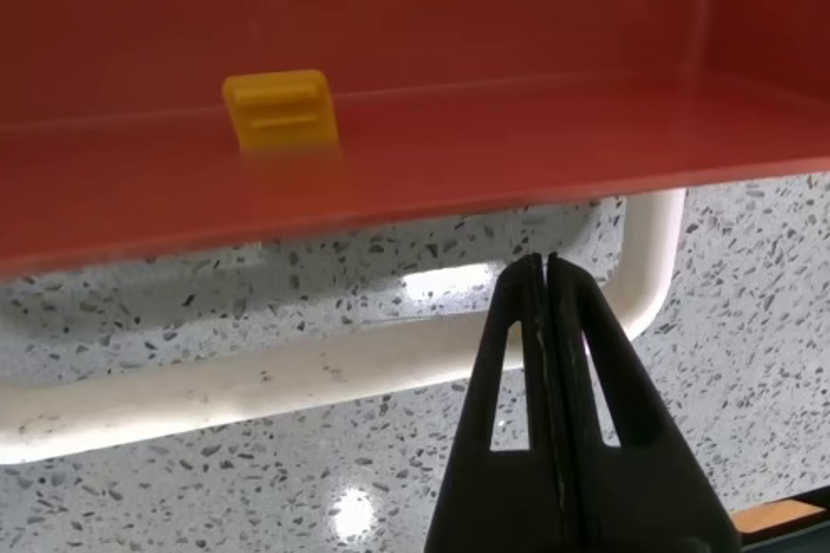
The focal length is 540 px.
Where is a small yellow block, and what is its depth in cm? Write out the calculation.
Pixel: (280, 108)
Opposite edges: (276, 73), (284, 153)
Apparent size = √((284 - 276)² + (153 - 73)²) = 80 px
True size ≈ 1.3 cm
Distance = focal length × true size / apparent size = 540 × 1.3 / 80 = 8.8 cm
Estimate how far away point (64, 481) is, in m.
0.14
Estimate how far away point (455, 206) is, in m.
0.07
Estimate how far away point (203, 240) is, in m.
0.07
